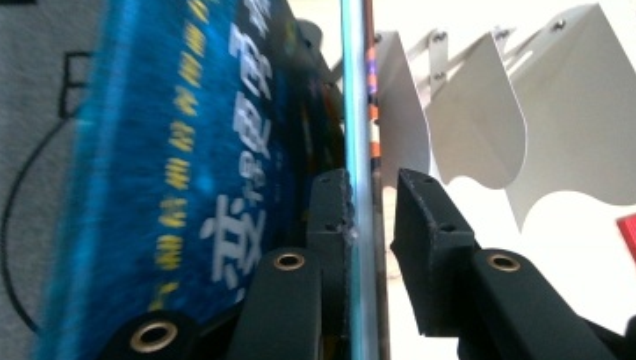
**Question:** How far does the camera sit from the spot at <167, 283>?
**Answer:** 10.3 centimetres

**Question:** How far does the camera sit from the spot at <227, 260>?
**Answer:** 13.2 centimetres

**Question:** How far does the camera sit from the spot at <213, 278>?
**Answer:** 12.3 centimetres

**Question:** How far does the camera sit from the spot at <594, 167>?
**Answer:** 27.3 centimetres

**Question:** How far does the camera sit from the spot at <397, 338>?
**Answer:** 33.3 centimetres

